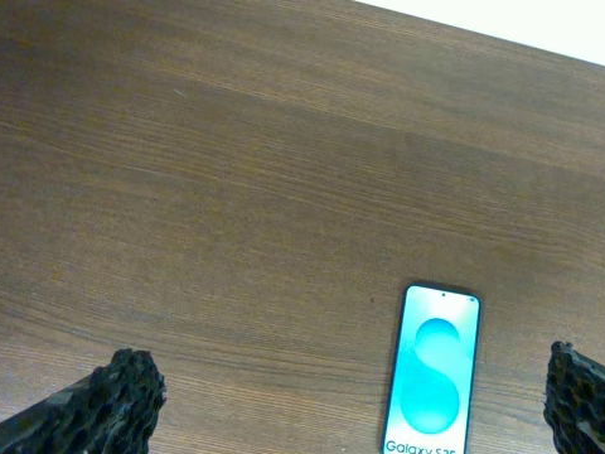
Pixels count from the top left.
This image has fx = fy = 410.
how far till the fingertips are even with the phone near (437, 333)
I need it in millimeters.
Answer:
232mm
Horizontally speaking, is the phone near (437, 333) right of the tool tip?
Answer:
yes
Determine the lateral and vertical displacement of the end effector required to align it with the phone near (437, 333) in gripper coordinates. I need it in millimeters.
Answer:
77mm to the right, 187mm down
